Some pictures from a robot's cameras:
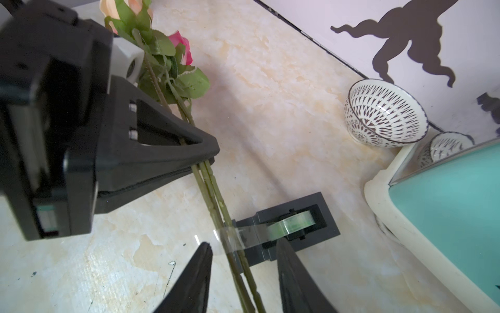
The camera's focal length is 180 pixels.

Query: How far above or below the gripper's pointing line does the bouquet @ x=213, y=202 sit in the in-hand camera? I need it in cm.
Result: 0.7 centimeters up.
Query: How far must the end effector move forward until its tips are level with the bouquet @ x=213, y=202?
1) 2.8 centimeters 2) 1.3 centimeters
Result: 1
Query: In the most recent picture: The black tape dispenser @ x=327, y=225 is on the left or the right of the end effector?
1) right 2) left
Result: 1
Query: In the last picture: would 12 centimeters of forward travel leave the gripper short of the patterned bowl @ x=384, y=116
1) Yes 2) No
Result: 1
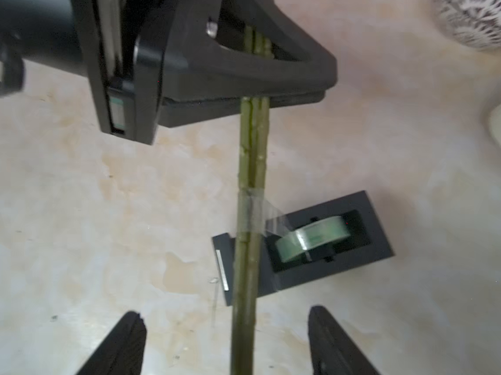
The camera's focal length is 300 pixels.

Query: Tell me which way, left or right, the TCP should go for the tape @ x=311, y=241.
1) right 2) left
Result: 1
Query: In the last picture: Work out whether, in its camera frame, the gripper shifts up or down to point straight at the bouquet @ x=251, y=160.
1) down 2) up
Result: 2
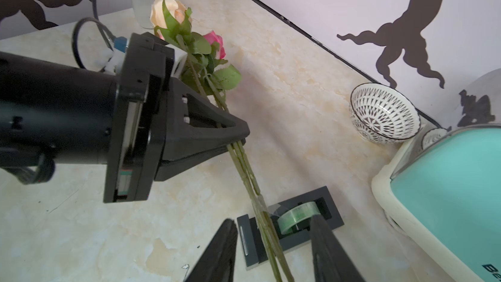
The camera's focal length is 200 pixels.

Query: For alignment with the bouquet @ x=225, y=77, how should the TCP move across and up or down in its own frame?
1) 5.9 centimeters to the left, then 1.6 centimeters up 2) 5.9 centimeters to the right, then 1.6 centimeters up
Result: 1
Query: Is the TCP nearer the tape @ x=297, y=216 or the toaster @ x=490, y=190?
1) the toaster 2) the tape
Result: 2
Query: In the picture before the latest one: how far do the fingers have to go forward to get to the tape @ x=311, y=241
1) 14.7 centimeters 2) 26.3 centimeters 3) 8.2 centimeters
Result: 3
